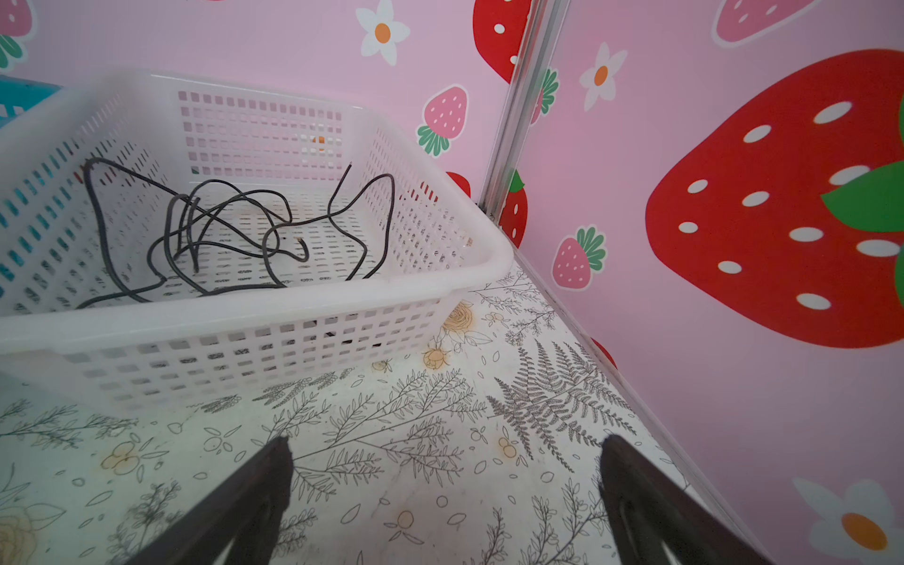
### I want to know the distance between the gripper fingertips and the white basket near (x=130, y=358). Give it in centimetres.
13.3 centimeters

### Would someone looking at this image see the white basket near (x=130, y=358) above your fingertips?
yes

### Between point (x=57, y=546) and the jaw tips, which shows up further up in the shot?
the jaw tips

